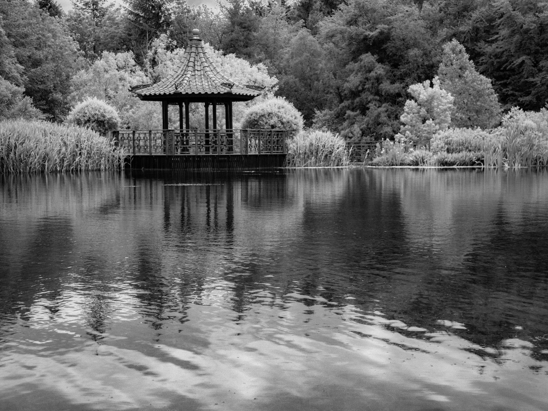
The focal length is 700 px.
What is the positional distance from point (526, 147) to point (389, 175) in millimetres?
7578

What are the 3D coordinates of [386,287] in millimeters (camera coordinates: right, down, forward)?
(827, 606, 5109)

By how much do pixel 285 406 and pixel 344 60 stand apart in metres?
43.0

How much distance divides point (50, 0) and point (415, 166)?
46.3m

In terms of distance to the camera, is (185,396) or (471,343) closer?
(185,396)

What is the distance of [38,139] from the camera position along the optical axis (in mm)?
24196

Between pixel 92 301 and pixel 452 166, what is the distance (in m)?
24.1

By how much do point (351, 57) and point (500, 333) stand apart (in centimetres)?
4134

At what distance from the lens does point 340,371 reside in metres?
3.28

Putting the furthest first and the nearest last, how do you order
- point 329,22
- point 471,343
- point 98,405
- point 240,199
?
point 329,22
point 240,199
point 471,343
point 98,405

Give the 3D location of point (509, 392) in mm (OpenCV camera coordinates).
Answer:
(1015, 806, 2982)

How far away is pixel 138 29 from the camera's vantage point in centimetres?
6383

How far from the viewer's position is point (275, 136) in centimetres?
2986

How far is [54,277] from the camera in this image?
5.60 metres

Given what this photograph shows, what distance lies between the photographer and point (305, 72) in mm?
51844

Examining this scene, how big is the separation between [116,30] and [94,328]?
62727mm

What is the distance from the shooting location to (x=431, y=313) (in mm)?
4348

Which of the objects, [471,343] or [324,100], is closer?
[471,343]

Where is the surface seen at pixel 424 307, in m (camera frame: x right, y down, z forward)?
(0.98, 0.66, 4.51)

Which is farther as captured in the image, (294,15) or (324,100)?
(294,15)

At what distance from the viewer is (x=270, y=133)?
97.5 ft

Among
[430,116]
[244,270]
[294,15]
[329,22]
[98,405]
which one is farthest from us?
[294,15]

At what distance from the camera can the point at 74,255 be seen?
6.71m
